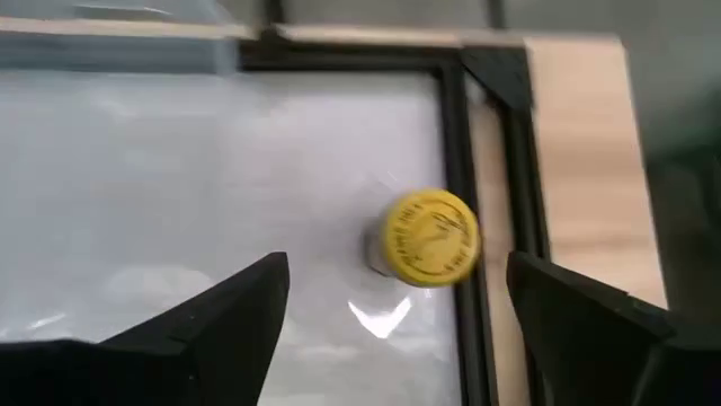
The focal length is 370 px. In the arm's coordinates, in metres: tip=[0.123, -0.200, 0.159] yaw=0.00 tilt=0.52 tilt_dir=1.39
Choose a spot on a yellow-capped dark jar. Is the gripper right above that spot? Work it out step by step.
Yellow-capped dark jar: pixel (428, 238)
Spot straight below the gripper: (356, 264)
Gap right in the image ~ 0.026 m
Gap up in the image ~ 0.013 m
Image right, in the arm's axes = (cos(yaw), sin(yaw)) = (cos(0.00), sin(0.00)) = (1.000, 0.000)
Image up, in the arm's axes = (-sin(yaw), cos(yaw)) = (0.000, 1.000)
Move = gap right * image right + gap up * image up = 0.026 * (1.000, 0.000) + 0.013 * (0.000, 1.000) = (0.026, 0.013) m
Goal = tip + move = (0.123, -0.200) + (0.026, 0.013) = (0.149, -0.187) m
Distance to move = sqrt(0.026**2 + 0.013**2) = 0.029 m
Lined up (within 0.02 m)? 0.029 >= 0.02, so no
